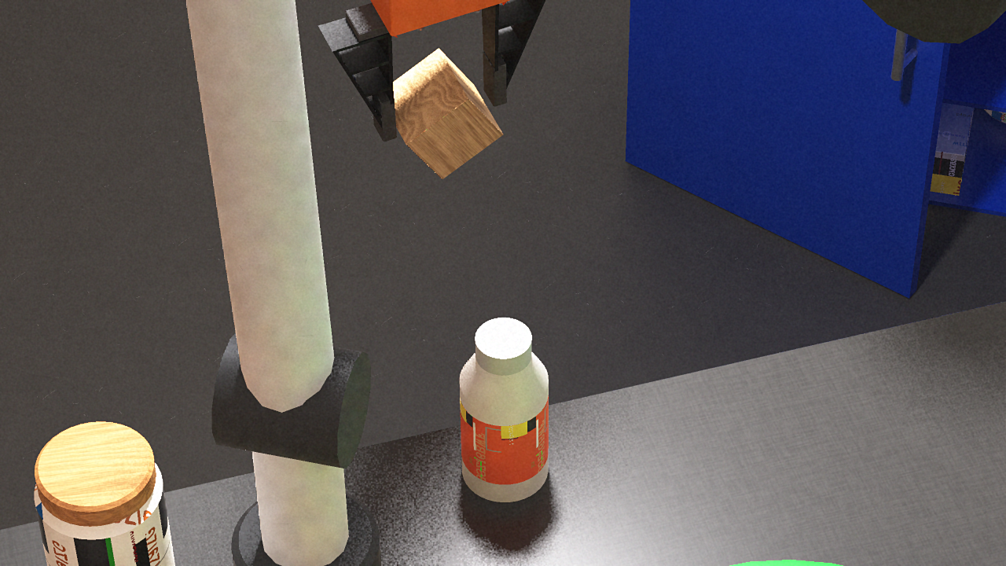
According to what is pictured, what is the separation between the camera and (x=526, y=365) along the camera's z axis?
147.3 cm

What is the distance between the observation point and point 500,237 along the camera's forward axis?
2869 mm

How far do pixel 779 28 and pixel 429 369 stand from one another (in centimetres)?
47.7

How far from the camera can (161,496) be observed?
1.38 metres

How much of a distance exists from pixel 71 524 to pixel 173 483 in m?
1.28

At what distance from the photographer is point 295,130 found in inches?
48.41

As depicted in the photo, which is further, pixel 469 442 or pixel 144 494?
pixel 469 442

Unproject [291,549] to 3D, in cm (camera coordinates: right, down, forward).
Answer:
(-11.0, 13.8, 144.1)

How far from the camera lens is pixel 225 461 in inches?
104.65

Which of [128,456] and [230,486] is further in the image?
[230,486]

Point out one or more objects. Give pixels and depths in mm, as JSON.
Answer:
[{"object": "block", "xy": [442, 115], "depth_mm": 1593}]

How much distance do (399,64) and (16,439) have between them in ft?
2.14

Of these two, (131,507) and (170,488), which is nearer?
(131,507)

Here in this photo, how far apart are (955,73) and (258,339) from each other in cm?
162.0

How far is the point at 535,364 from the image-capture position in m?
1.48

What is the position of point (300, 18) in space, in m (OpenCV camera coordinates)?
(-0.227, -0.297, 3.119)

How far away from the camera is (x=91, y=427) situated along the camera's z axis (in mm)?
1389

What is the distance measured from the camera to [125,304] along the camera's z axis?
280.7 centimetres
